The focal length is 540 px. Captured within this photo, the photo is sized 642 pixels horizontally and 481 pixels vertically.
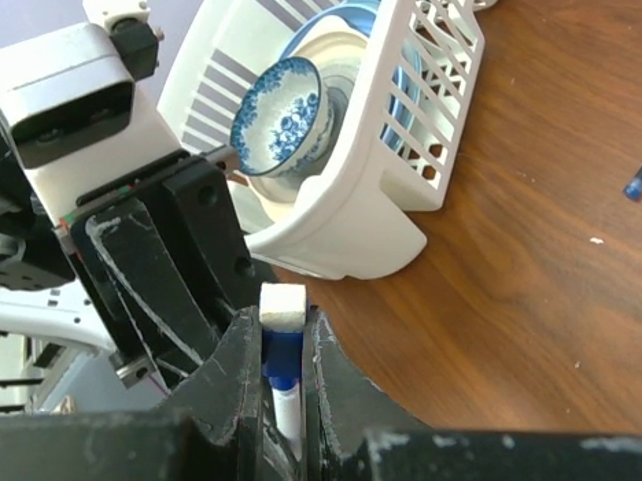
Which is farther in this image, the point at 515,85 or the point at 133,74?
the point at 515,85

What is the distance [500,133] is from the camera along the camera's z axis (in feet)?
1.55

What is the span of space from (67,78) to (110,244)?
0.06m

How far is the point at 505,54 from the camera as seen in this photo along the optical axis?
0.50 metres

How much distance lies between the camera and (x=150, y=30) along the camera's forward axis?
0.18 meters

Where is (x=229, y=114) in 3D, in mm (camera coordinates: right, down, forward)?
(-111, -153, 655)

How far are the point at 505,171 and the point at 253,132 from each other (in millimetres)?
243

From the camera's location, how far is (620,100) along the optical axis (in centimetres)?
41.2

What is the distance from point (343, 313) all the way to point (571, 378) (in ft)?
0.70

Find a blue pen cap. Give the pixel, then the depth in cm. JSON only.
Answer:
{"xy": [281, 346], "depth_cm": 12.8}

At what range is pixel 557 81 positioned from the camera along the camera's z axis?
17.88 inches

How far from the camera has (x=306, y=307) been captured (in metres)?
0.13

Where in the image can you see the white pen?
[288, 414]

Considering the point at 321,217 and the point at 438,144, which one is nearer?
the point at 321,217

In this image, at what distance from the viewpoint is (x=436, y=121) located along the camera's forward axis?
1.604 ft

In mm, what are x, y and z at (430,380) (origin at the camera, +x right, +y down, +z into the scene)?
(86, 111, 430)

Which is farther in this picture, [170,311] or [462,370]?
[462,370]

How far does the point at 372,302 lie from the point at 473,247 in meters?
0.11

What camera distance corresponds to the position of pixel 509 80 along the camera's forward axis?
0.49 m
